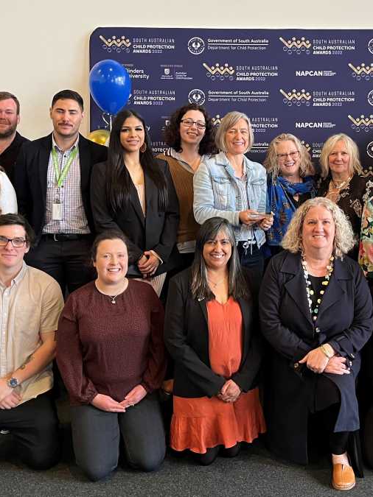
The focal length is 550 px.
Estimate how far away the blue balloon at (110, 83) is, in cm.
375.0
